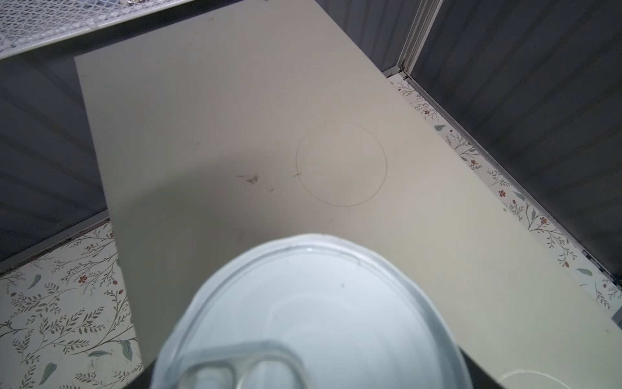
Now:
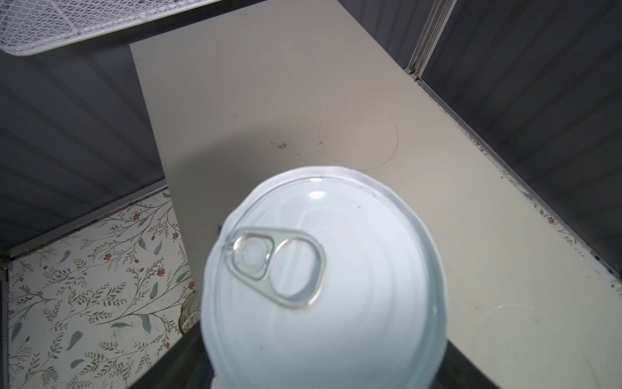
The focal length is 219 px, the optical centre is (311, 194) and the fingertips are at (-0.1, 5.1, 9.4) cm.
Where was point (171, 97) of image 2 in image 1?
[121, 121]
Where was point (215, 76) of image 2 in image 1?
[174, 94]
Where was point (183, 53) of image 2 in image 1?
[137, 67]
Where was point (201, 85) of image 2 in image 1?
[157, 106]
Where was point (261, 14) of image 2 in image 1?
[230, 18]
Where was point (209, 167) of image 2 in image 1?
[164, 209]
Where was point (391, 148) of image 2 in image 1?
[378, 178]
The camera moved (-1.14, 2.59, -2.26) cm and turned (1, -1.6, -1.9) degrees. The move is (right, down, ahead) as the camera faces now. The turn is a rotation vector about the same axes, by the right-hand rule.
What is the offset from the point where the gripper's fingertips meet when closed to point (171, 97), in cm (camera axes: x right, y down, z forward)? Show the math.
Match in image 1: (121, 121)
Lens distortion: small
Corrected for the turn = (121, 121) rotated by (-1, 1.6, 1.9) degrees = (135, 121)
Disparity in x = 135 − 171 = -36 px
Pixels from centre = 135 − 311 = -176 px
Depth = (focal length × move right − pixels from centre × move ahead) / disparity = (219 × (-1.14) − (-176) × (-2.26)) / (-36) = (-249.66 − 397.76) / (-36) = -647.42 / (-36) = 18.0 cm
Right of the camera ≈ -11.5 cm
Down from the camera ≈ -7.5 cm
Offset = (right, down, depth) − fingertips = (-11.5, -7.5, 18.0) − (-0.1, 5.1, 9.4) = (-11.4, -12.6, 8.6) cm
Between the fingers? no
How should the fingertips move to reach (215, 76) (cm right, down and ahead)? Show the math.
Match in image 1: (174, 94)
Lens distortion: small
Corrected for the turn = (174, 94) rotated by (-1, 1.6, 1.9) degrees = (187, 96)
Disparity in x = 187 − 215 = -28 px
Pixels from centre = 187 − 311 = -124 px
Depth = (focal length × move right − pixels from centre × move ahead) / disparity = (219 × (-1.14) − (-124) × (-2.26)) / (-28) = (-249.66 − 280.24) / (-28) = -529.9 / (-28) = 18.9 cm
Right of the camera ≈ -8.3 cm
Down from the camera ≈ -9.6 cm
Offset = (right, down, depth) − fingertips = (-8.3, -9.6, 18.9) − (-0.1, 5.1, 9.4) = (-8.2, -14.7, 9.5) cm
Between the fingers? no
